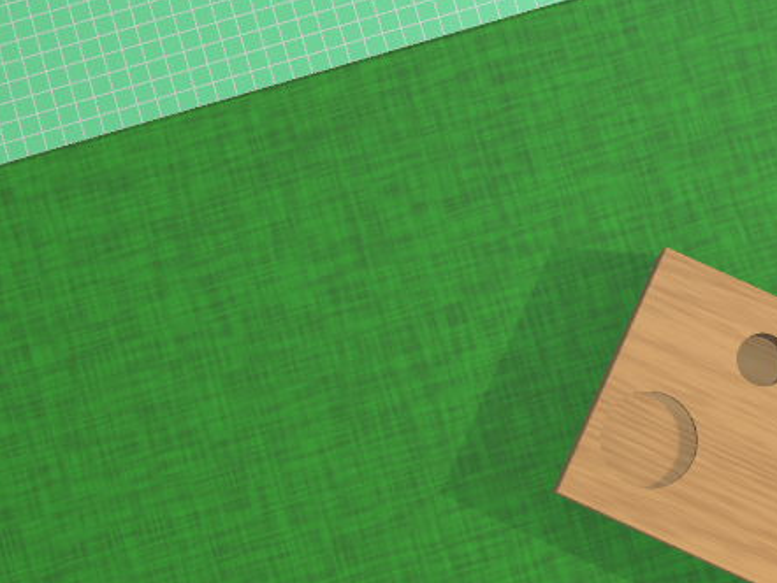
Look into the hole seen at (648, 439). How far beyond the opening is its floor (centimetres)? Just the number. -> 0.3
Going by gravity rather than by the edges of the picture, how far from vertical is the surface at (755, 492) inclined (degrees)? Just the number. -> 90
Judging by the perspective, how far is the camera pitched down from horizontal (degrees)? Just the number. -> 82
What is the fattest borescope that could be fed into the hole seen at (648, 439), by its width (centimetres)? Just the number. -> 3.5
